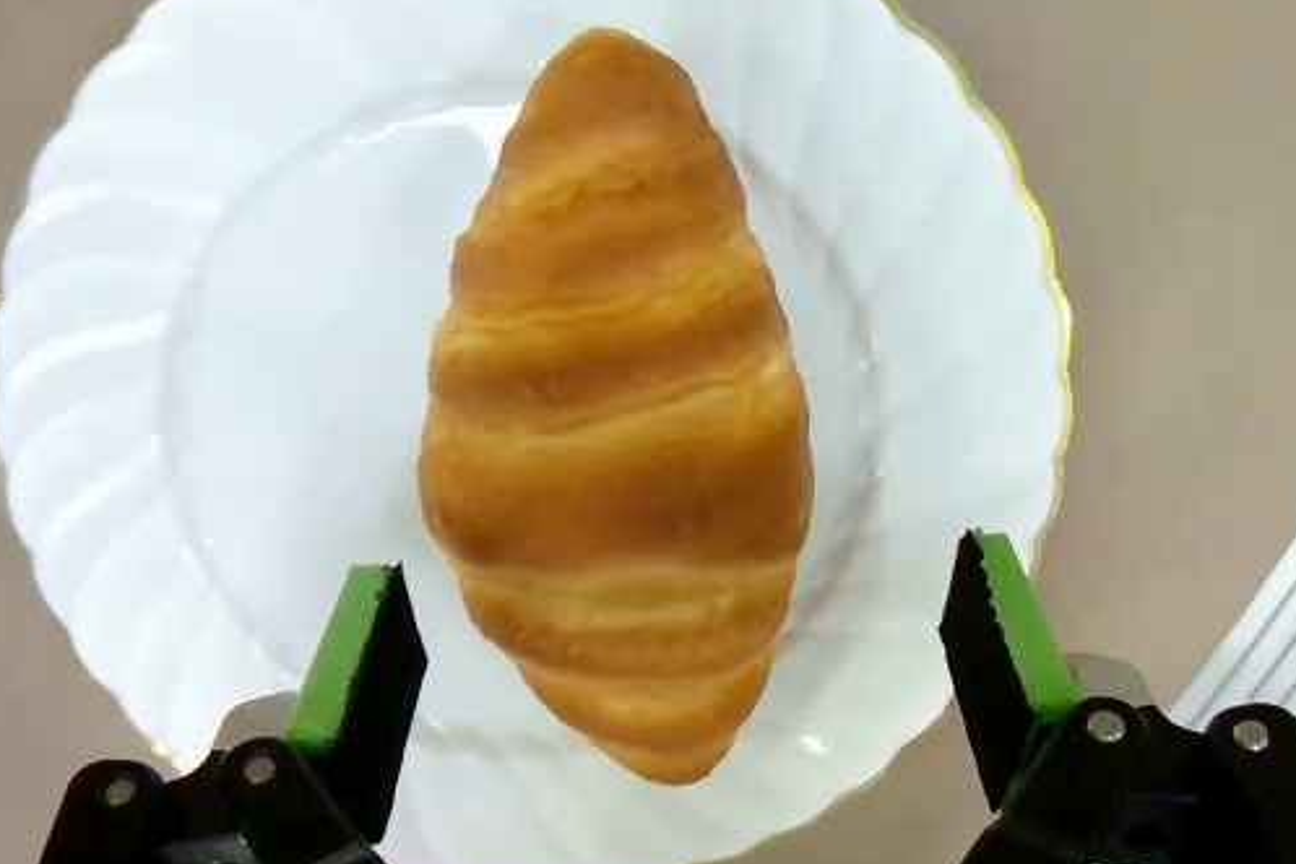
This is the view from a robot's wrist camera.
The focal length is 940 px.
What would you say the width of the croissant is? About 6.4 cm.
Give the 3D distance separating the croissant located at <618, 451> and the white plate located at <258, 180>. About 8.5 cm.
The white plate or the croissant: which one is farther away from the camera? The white plate.
